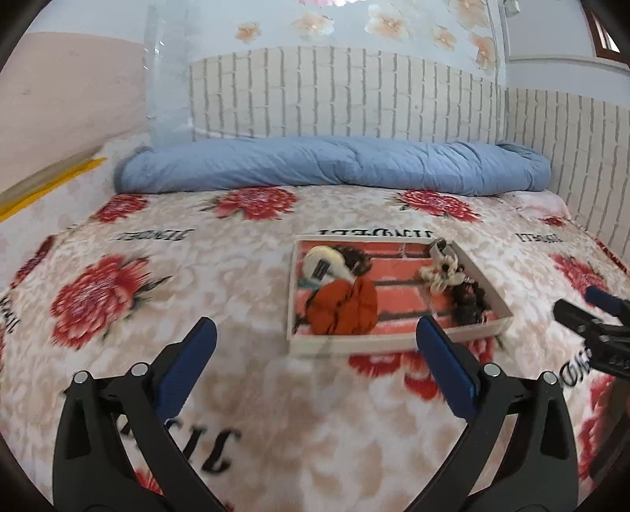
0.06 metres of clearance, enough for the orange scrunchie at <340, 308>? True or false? False
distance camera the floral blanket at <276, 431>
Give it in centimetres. The depth is 18.8 centimetres.
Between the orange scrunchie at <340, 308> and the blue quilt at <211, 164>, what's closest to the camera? The orange scrunchie is closest.
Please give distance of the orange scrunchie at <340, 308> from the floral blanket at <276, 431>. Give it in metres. About 0.156 metres apart.
